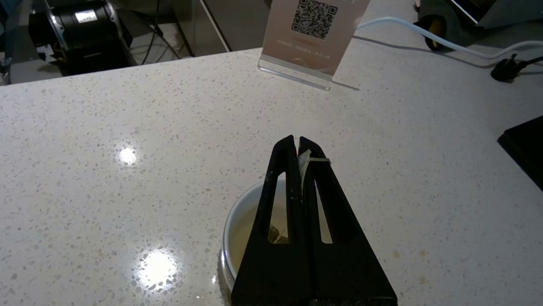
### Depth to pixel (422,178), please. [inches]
14.2 in.

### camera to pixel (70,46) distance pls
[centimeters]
89.9 cm.

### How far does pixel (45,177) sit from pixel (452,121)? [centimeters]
47.7 cm.

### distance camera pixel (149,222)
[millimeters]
272 mm.

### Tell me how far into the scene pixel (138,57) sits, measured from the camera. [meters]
1.121 m.

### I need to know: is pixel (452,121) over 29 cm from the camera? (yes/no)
Yes.

